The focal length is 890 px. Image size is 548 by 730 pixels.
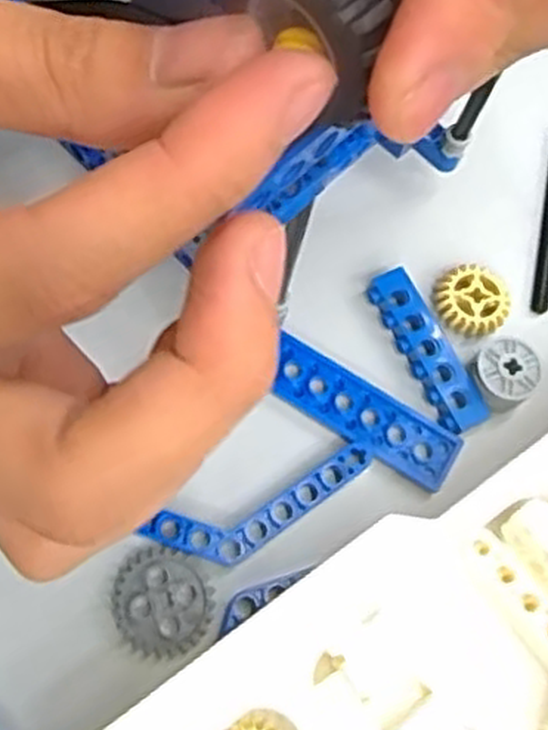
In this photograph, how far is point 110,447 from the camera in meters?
0.122

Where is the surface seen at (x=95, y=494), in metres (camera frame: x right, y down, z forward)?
(-0.025, 0.018, 0.123)

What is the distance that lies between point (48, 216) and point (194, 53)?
3.1 centimetres

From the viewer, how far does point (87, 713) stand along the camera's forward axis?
0.217 metres

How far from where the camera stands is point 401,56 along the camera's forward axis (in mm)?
109

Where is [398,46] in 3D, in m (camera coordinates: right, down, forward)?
(0.015, -0.040, 0.109)

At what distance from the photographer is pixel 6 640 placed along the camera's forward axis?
0.722 feet

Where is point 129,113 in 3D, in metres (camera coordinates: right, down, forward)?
(-0.021, -0.036, 0.124)

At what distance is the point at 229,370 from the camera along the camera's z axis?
12.1 cm

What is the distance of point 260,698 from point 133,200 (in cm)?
12.2

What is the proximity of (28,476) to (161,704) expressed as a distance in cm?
8.8

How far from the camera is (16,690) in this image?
0.217 m

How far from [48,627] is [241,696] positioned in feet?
0.188

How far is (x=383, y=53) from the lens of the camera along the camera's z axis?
111mm

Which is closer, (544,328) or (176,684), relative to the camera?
(176,684)

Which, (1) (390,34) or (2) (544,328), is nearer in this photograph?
(1) (390,34)

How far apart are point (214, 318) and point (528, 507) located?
0.126 meters

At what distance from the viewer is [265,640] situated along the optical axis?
19.7 cm

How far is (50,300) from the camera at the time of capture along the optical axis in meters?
0.116

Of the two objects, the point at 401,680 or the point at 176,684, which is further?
the point at 401,680

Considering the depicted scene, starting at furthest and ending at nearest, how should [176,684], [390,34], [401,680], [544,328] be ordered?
[544,328] → [401,680] → [176,684] → [390,34]

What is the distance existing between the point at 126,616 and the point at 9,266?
130mm

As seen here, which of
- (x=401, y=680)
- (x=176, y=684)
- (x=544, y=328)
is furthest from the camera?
(x=544, y=328)
